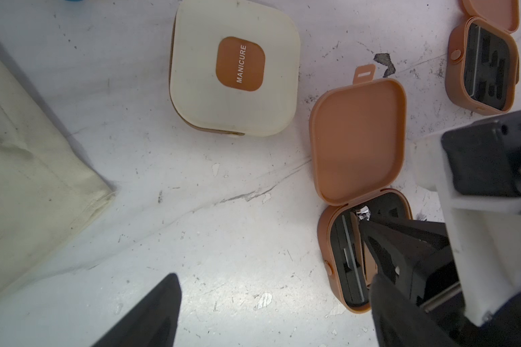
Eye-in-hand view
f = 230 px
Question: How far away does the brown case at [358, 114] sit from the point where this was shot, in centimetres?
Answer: Close to 22.2 cm.

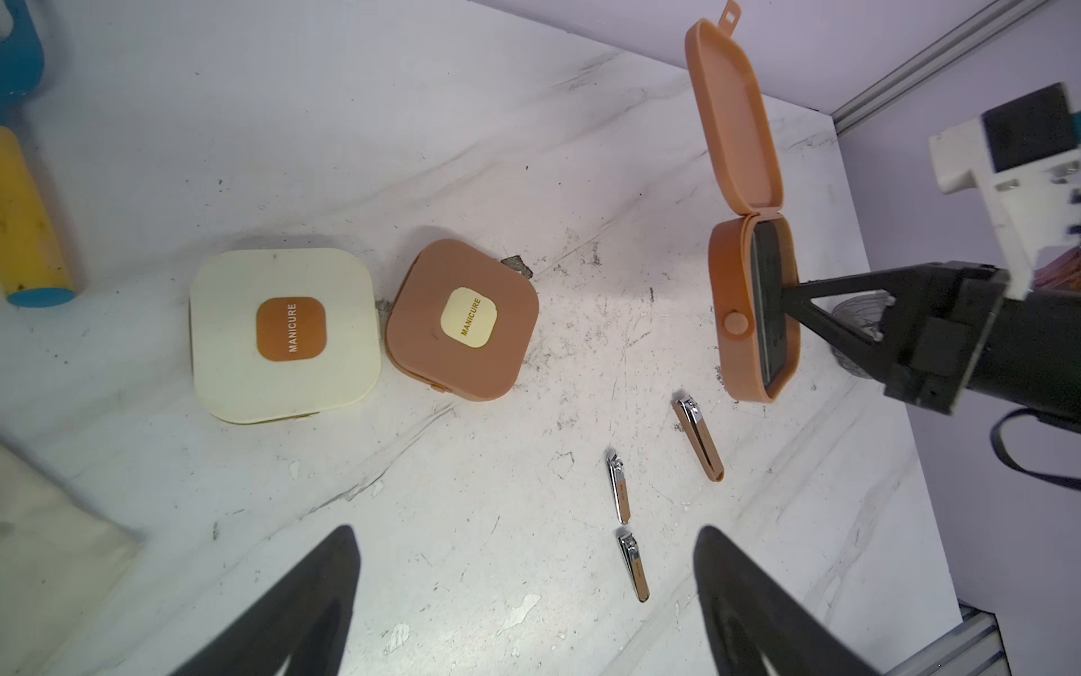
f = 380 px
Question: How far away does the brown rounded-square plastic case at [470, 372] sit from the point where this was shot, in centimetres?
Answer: Close to 28.9 cm.

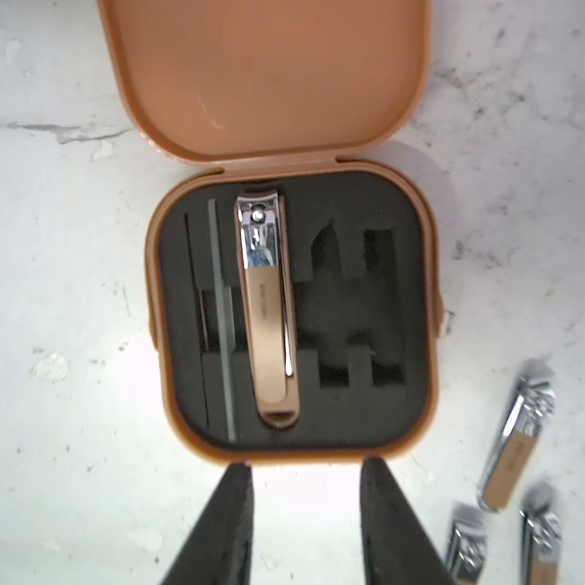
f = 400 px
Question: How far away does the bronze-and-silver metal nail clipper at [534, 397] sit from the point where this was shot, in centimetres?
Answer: Close to 15.6 cm.

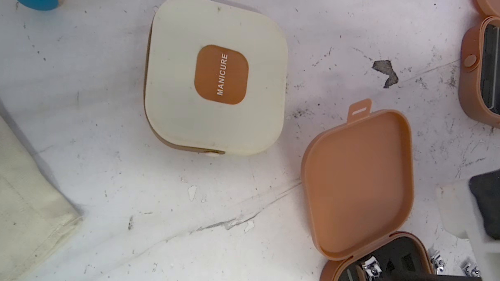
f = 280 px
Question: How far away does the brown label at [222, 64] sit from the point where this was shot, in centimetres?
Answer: Close to 21.3 cm.

